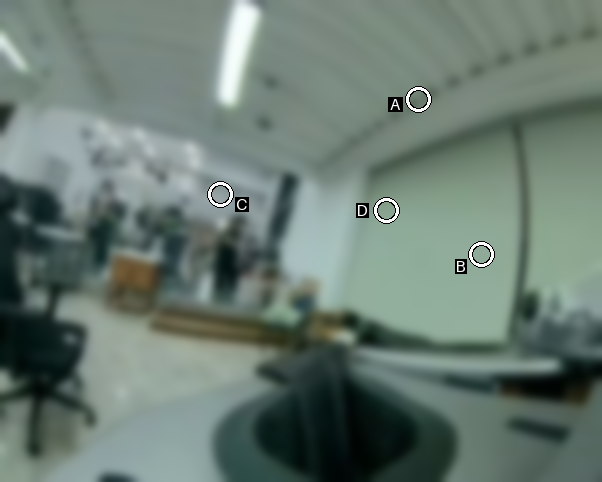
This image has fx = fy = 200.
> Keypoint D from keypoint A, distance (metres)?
Estimated: 1.15 metres.
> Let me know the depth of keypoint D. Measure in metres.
Roughly 2.02 metres from the viewpoint.
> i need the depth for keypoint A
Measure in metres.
1.48 metres or so.
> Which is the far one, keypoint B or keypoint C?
My answer is keypoint C.
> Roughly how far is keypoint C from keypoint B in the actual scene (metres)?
Approximately 5.70 metres.
